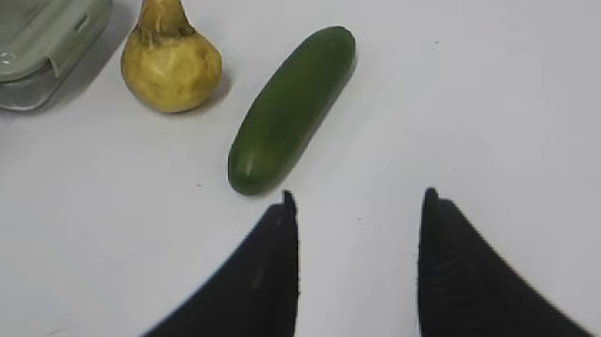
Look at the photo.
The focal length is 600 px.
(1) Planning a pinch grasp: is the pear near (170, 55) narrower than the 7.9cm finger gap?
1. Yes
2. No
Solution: 1.
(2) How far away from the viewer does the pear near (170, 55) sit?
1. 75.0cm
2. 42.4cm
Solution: 2.
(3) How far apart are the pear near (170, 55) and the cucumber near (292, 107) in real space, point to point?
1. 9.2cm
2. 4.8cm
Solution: 1.
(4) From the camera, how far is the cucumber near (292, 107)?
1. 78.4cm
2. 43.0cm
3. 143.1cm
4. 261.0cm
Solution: 2.
